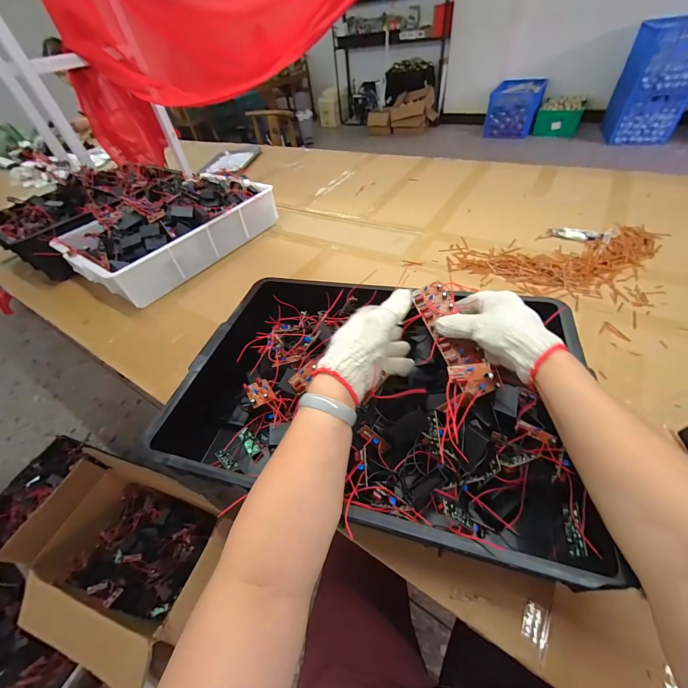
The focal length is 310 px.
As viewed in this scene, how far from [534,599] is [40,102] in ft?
5.200

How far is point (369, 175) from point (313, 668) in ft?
4.221

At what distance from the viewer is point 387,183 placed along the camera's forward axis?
1079mm

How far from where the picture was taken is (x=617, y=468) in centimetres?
23.7

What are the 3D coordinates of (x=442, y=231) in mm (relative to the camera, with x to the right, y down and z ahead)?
(256, -293, 806)

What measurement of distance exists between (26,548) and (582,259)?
1.547m

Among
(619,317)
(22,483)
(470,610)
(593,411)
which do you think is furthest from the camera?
(22,483)

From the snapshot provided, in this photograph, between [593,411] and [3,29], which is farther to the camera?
[3,29]

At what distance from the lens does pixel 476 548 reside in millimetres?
258

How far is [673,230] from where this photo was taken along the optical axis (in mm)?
699

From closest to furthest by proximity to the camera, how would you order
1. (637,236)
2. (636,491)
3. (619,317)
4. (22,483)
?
1. (636,491)
2. (619,317)
3. (637,236)
4. (22,483)

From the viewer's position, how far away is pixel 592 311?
0.562m

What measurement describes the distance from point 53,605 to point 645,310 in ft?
5.208

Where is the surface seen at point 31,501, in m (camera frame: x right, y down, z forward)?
(-1.081, 0.544, 1.070)

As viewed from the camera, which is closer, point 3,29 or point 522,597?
point 522,597

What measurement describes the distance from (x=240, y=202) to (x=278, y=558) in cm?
83.6

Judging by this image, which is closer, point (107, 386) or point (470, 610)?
point (470, 610)

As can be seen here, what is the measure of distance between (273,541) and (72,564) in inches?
45.58

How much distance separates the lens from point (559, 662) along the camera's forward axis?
0.281 m

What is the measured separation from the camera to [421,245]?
2.530 feet

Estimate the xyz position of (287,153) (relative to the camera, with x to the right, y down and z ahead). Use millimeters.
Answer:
(-262, -886, 1441)

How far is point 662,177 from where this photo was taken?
0.865 meters

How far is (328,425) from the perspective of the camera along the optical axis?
11.25 inches
